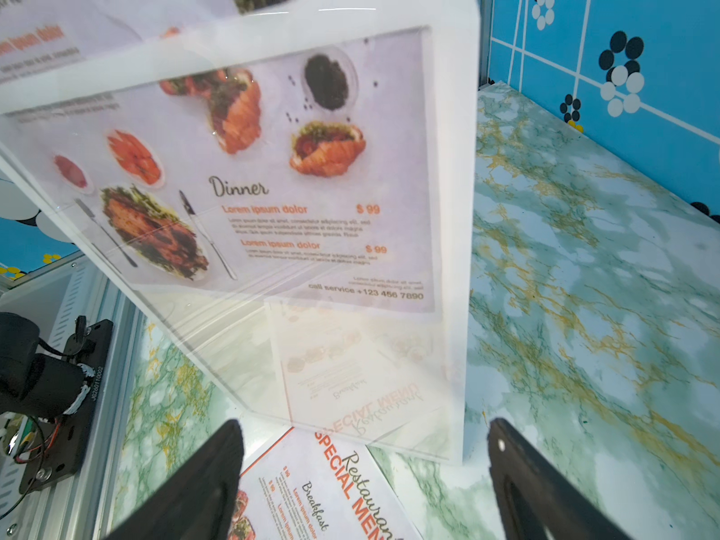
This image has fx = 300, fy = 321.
From the camera's viewpoint, the closer of point (x=249, y=301) and point (x=43, y=100) is point (x=43, y=100).
The distance separating point (x=9, y=95) and point (x=448, y=85) is roughly 18.1 centimeters.
Taking depth into account, point (x=126, y=524) and point (x=249, y=301) are 13.0 centimeters apart.
The camera depth at point (x=9, y=95) is 12.7 centimeters.
By my estimate, point (x=126, y=524) is 5.8 centimeters from the camera.
